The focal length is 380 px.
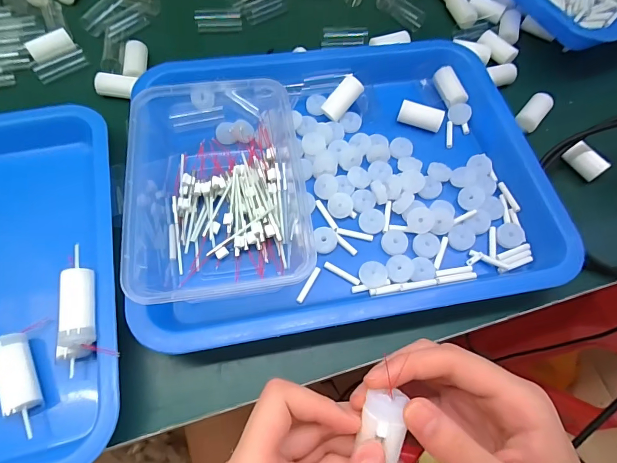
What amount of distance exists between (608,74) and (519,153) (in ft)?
0.712

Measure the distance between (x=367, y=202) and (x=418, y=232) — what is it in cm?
4.8

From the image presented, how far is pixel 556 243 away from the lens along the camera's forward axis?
289mm

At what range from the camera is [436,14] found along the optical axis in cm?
44.5

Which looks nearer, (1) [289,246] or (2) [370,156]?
(1) [289,246]

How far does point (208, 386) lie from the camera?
25.9 cm

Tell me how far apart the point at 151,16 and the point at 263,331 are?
0.377 metres

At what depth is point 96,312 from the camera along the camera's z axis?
25.0 cm

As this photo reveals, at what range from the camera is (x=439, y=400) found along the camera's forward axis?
215 mm

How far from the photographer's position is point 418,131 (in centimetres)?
36.1

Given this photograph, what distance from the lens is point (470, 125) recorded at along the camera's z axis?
362 mm

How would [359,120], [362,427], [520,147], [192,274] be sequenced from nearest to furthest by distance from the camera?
[362,427], [192,274], [520,147], [359,120]

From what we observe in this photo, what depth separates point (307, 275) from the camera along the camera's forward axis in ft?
0.949

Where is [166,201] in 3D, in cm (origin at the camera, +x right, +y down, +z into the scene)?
(-11.4, -2.4, 30.5)

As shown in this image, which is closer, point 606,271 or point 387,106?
point 606,271

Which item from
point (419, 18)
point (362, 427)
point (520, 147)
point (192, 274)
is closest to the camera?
point (362, 427)

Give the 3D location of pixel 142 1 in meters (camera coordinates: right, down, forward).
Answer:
(-0.185, -0.256, 0.420)

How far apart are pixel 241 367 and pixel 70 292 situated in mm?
122

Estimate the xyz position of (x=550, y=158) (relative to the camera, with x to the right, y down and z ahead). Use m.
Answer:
(0.208, -0.063, 0.325)

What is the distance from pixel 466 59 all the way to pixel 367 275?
0.238 m

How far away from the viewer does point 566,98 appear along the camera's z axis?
0.402 m

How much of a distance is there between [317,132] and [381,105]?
3.01 inches

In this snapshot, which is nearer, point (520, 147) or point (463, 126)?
point (520, 147)
